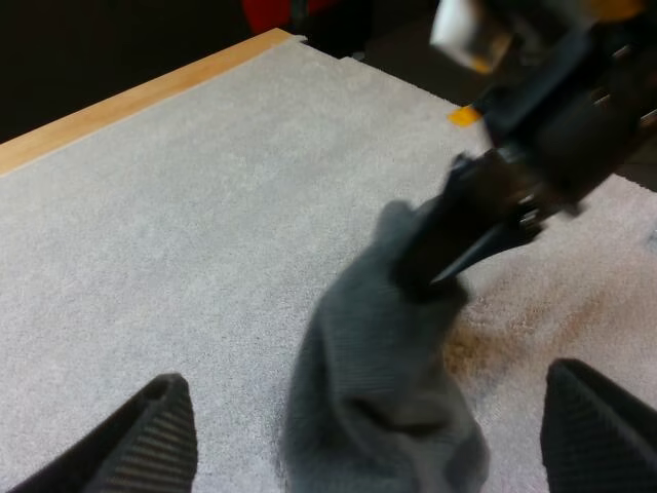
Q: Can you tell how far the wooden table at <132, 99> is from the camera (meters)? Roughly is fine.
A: Approximately 0.73 m.
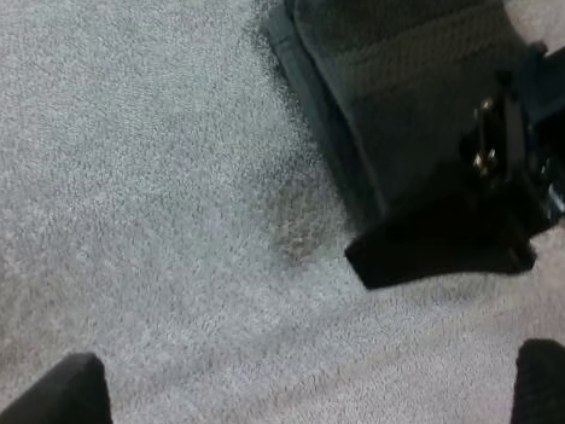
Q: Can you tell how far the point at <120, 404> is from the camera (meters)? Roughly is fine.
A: Approximately 0.32 m.
